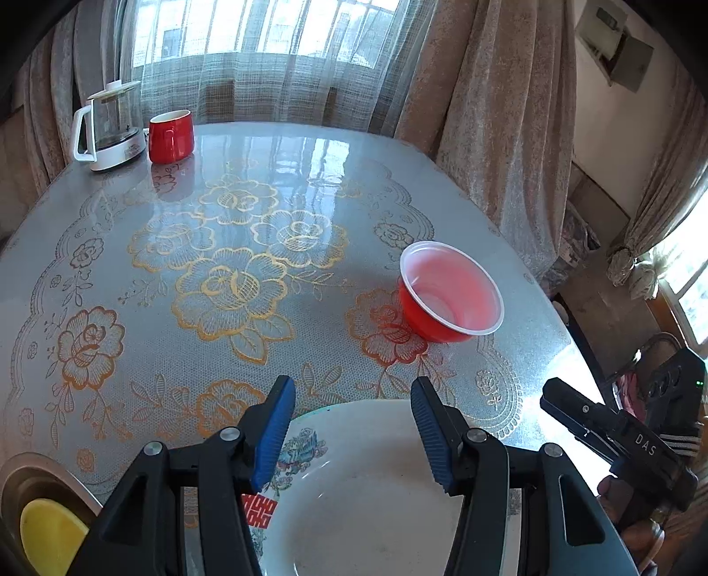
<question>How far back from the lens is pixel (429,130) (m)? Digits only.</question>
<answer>0.765</answer>
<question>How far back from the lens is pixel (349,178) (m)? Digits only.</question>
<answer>0.432</answer>
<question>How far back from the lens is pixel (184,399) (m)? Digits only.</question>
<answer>0.169</answer>
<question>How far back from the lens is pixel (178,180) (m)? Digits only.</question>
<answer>0.327</answer>
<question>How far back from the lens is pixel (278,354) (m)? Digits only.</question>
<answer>0.215</answer>
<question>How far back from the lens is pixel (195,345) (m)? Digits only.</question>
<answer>0.198</answer>
